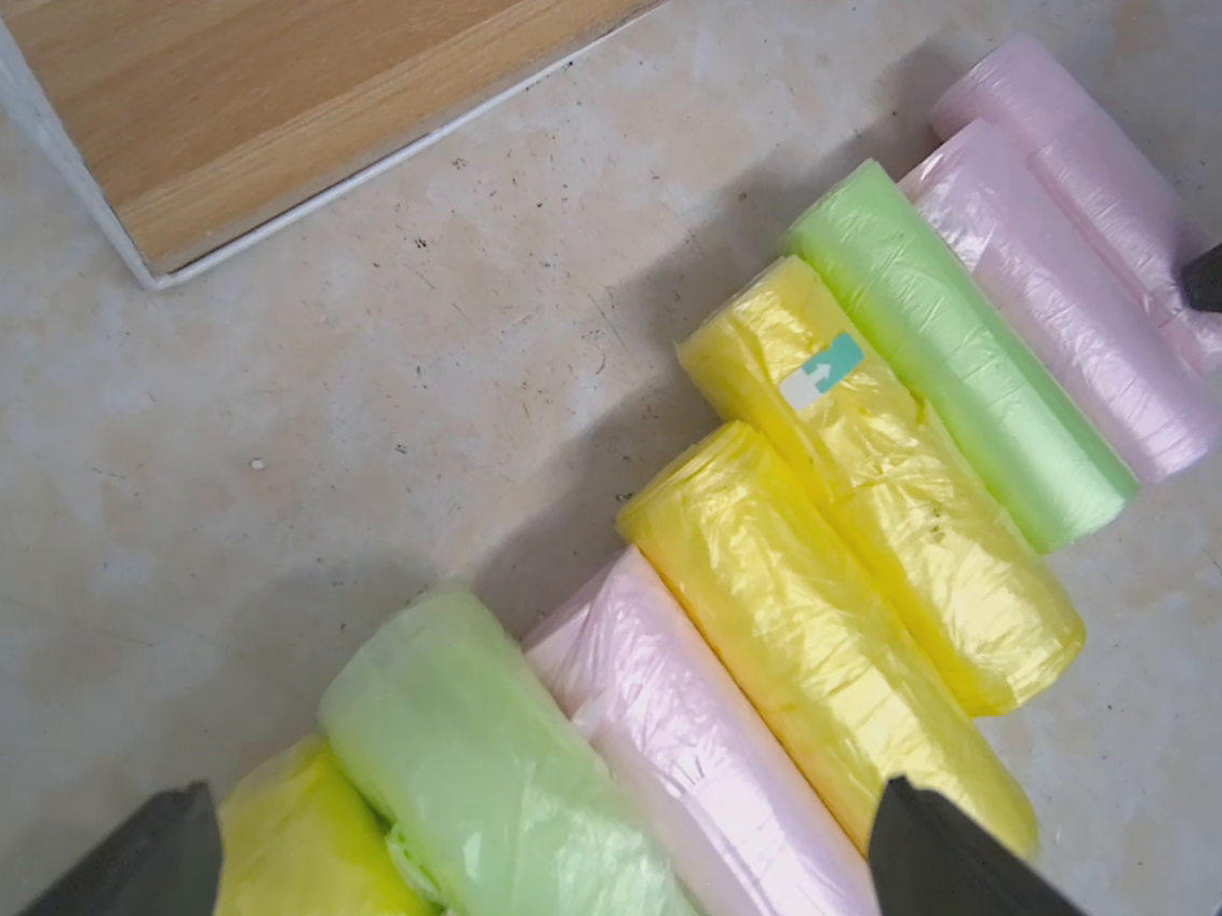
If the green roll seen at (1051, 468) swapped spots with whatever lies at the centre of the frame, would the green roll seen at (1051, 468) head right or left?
left

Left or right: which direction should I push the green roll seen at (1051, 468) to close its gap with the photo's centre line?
left

